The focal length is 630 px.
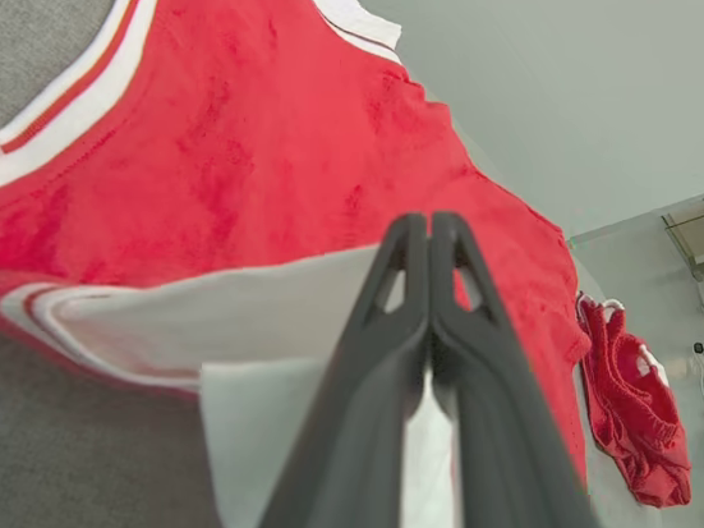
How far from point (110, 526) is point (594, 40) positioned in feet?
2.363

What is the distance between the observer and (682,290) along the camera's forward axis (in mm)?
3854

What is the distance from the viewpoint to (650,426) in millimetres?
480

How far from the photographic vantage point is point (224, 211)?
0.720 feet

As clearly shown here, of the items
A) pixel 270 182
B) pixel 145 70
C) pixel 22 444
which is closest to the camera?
pixel 22 444

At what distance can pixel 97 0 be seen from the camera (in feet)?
0.687

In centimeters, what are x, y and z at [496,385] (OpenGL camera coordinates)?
(1.6, -1.4, -7.1)

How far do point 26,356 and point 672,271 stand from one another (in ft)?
13.782

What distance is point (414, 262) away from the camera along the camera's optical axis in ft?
0.286

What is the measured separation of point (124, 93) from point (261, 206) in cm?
6.1

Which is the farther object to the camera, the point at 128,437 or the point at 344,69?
the point at 344,69

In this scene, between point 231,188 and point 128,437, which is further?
point 231,188

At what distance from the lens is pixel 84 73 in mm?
188

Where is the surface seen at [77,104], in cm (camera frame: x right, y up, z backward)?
(-7.9, 4.6, -18.3)

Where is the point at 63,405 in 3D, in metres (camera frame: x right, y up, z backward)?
(-0.073, -0.036, -0.170)

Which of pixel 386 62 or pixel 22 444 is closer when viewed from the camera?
pixel 22 444

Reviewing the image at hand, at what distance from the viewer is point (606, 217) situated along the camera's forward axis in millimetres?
971

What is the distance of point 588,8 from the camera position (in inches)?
26.46

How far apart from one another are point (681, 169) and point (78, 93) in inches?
35.03

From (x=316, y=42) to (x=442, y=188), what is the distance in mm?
118

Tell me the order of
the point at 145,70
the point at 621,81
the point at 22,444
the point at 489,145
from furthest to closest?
the point at 489,145 → the point at 621,81 → the point at 145,70 → the point at 22,444

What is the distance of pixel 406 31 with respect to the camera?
2.379ft
